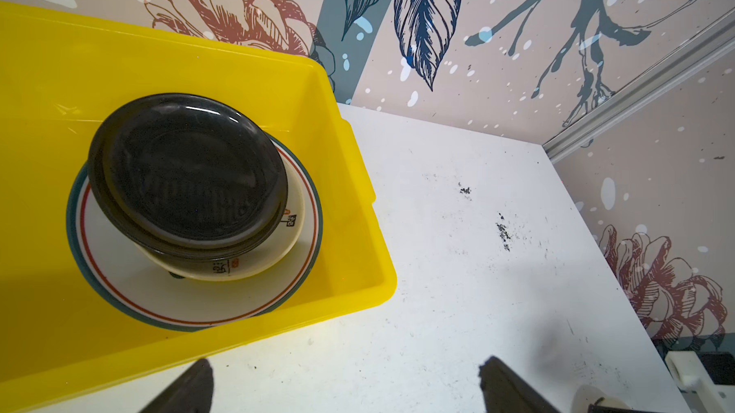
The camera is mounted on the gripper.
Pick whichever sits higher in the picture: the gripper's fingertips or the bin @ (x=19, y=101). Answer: the bin @ (x=19, y=101)
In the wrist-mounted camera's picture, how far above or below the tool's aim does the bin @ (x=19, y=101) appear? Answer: up 0.06m
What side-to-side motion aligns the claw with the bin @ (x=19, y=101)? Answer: left 0.28m
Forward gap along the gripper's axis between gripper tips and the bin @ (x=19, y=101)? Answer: about 0.19m
